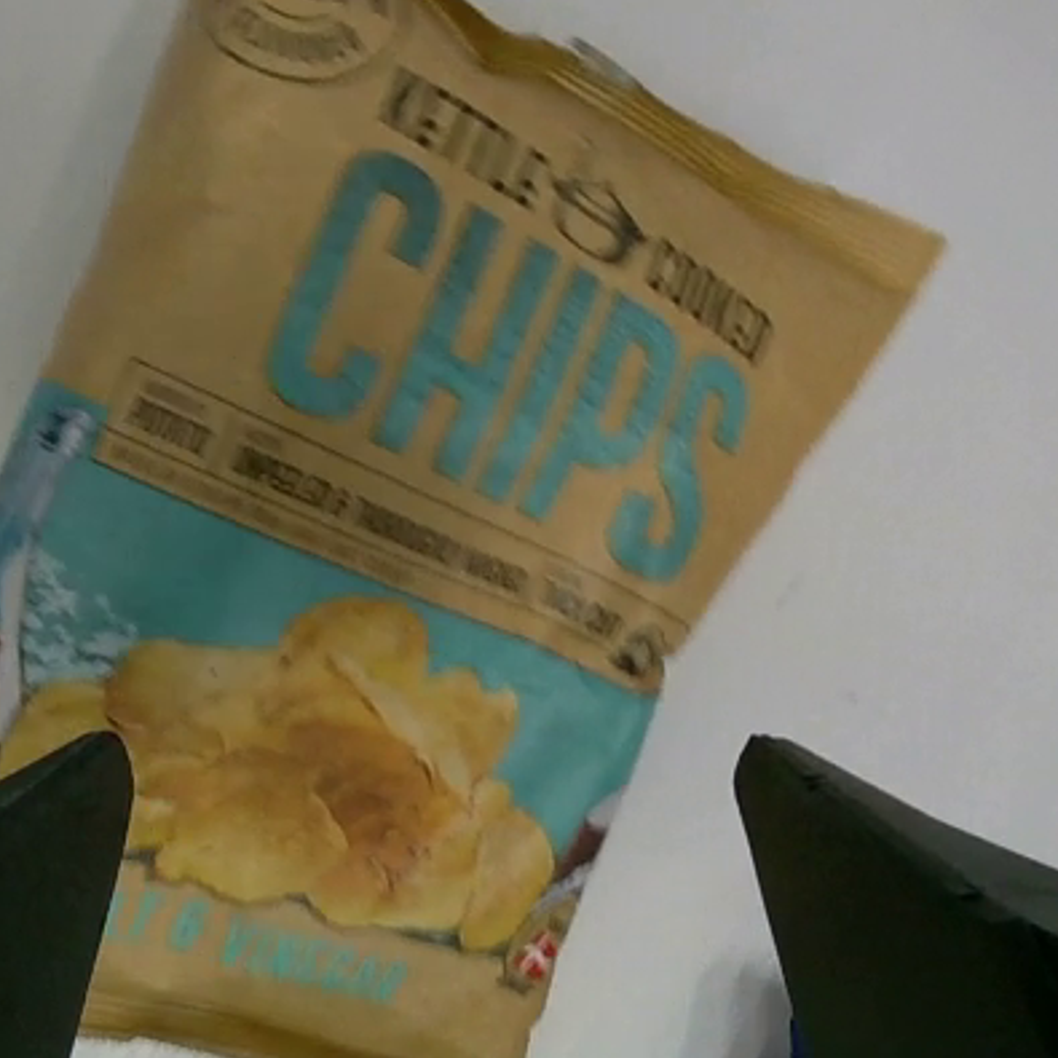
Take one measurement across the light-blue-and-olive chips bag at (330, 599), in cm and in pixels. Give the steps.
True size: about 24.5 cm
Opposite edges: (122, 1033), (589, 63)
Size in pixels = sqrt((589 - 122)^2 + (1033 - 63)^2) = 1077 px
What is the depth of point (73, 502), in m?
0.201
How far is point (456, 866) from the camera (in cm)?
25.2
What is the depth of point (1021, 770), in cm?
39.0
